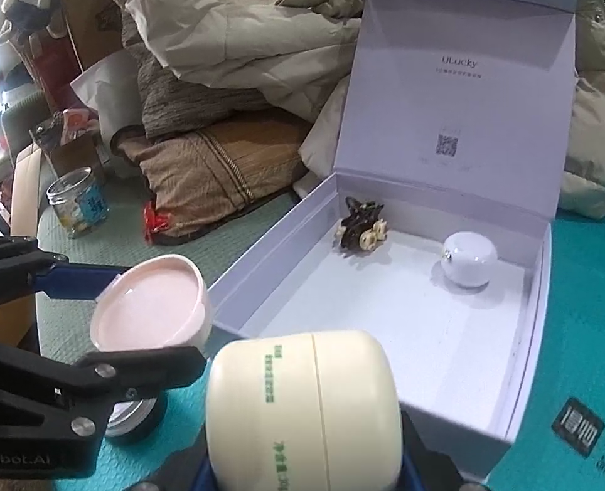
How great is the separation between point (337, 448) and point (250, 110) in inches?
19.06

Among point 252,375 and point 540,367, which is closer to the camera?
point 252,375

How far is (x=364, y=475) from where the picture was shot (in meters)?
0.080

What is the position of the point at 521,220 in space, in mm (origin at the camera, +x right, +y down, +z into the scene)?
(193, -30, 305)

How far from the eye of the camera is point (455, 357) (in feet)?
0.850

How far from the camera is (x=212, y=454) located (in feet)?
0.276

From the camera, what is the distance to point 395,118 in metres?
0.358

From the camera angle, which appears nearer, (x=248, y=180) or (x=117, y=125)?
(x=248, y=180)

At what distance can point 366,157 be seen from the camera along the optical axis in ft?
1.235

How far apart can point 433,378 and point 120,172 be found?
0.596 meters

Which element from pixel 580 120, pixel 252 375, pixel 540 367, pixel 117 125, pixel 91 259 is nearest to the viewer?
pixel 252 375

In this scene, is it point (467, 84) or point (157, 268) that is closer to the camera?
point (157, 268)

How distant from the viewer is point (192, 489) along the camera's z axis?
0.072 m

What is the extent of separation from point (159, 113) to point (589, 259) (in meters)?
0.544

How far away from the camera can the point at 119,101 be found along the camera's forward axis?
54.0cm

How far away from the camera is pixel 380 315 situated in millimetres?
302

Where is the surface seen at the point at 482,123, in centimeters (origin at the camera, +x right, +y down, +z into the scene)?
(16.1, -11.7, 31.5)

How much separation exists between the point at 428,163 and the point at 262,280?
18.7 centimetres

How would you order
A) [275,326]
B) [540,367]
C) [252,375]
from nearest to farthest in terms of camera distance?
1. [252,375]
2. [540,367]
3. [275,326]

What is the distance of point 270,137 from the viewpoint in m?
0.476

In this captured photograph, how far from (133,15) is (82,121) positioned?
0.904ft

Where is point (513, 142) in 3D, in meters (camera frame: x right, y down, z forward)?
(0.186, -0.100, 0.302)

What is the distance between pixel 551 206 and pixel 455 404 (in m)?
0.194
